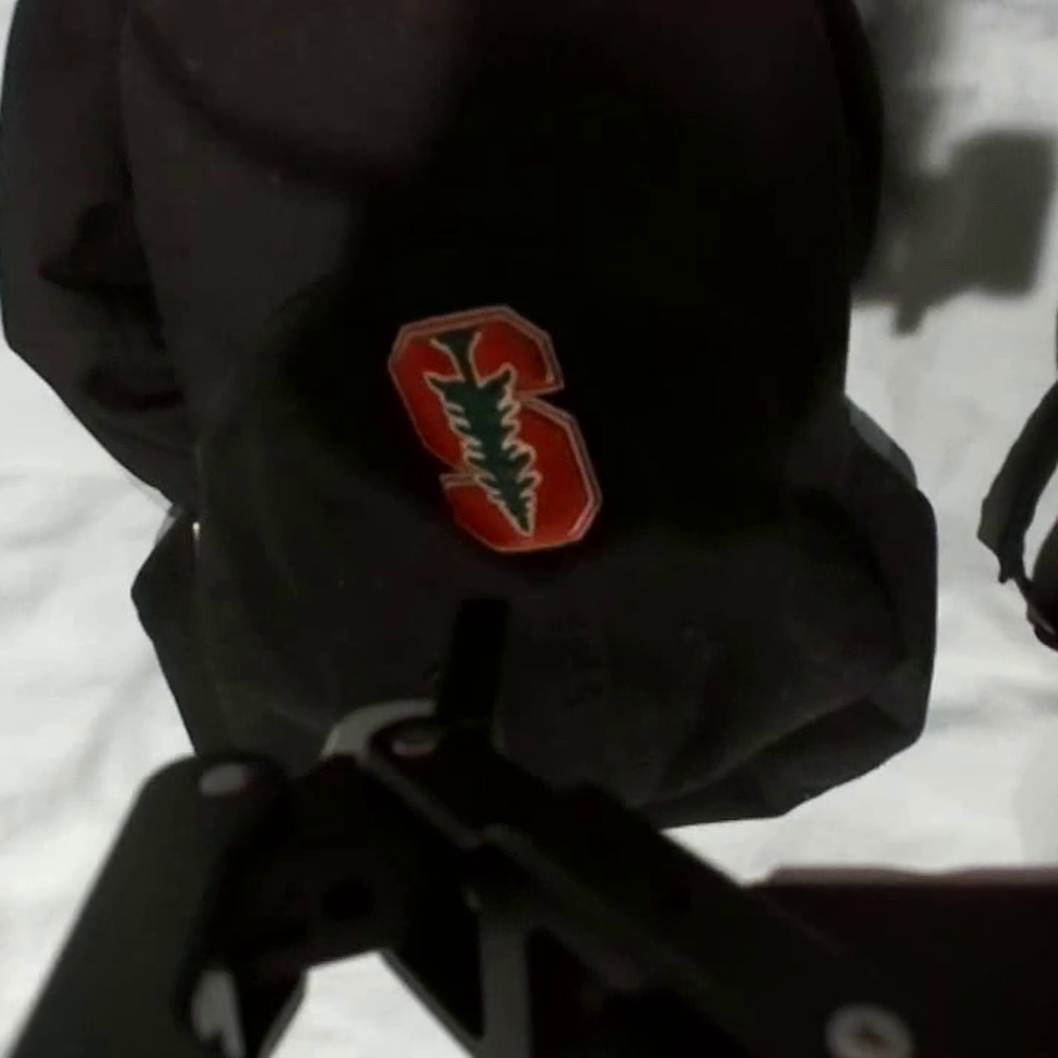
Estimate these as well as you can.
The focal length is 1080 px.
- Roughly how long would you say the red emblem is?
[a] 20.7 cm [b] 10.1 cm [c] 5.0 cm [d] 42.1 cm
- [c] 5.0 cm
